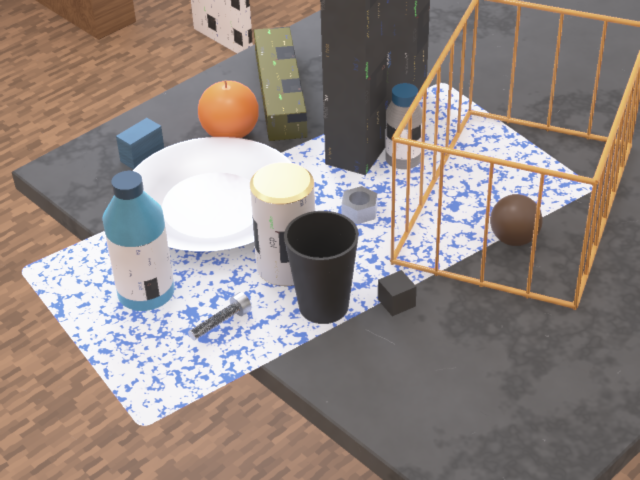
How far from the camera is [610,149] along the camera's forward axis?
120.2cm

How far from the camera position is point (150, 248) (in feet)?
3.903

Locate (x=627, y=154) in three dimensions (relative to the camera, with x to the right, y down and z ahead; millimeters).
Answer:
(366, -102, 1408)

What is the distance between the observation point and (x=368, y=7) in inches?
49.55

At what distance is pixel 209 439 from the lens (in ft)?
6.662

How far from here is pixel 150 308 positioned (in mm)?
1240

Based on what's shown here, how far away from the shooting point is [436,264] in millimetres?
1258

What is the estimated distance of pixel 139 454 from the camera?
201.0cm

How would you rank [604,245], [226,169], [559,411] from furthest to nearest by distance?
[226,169] → [604,245] → [559,411]

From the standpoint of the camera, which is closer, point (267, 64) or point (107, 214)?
point (107, 214)

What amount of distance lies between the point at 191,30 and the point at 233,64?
1486 millimetres

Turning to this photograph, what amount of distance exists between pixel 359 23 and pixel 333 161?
0.200 m

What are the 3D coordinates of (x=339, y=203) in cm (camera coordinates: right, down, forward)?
(2.2, -4.2, 136.4)

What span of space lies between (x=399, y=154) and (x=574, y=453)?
44.9 cm

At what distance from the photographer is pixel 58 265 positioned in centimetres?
129.7

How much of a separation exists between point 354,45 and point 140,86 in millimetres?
1632

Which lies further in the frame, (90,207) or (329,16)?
(90,207)

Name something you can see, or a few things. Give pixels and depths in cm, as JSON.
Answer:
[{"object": "cube", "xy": [397, 293], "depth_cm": 120.9}, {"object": "bottle", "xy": [137, 245], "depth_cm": 118.0}]
